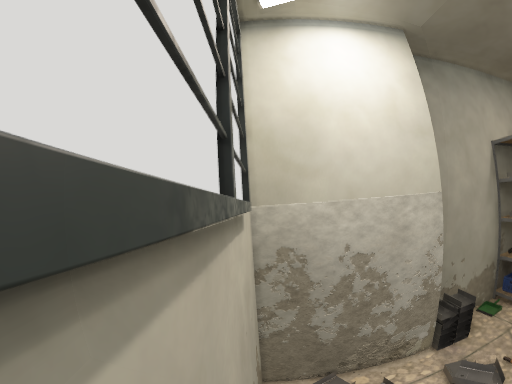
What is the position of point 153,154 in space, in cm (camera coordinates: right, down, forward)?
(-8.3, -3.0, 18.4)

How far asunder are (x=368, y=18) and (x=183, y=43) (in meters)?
1.956

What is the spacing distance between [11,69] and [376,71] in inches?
76.46

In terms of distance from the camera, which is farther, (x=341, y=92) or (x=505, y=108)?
(x=505, y=108)

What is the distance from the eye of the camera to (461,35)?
1354 mm

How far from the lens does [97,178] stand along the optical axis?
7.2 centimetres

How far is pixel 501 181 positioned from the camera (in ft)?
5.497

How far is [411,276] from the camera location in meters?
1.405

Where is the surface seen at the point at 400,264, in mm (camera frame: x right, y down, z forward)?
(983, 493, 1414)

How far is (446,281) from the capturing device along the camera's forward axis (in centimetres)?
172.7

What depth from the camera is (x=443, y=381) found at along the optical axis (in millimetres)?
937

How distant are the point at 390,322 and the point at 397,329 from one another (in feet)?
0.347

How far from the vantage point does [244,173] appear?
978 mm

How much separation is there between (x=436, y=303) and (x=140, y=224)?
82.68 inches

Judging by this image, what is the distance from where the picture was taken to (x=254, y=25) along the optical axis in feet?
5.098

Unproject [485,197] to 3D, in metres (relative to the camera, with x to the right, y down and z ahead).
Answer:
(2.391, 0.057, 1.752)

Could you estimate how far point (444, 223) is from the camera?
5.784 feet

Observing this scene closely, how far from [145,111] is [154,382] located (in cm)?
21.1

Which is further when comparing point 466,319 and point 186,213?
point 466,319

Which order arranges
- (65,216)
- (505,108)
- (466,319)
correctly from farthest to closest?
(505,108) → (466,319) → (65,216)

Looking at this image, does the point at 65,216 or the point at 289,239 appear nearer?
the point at 65,216

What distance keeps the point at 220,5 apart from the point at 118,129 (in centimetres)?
57.9

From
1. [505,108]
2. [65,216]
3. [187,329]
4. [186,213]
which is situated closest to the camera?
[65,216]
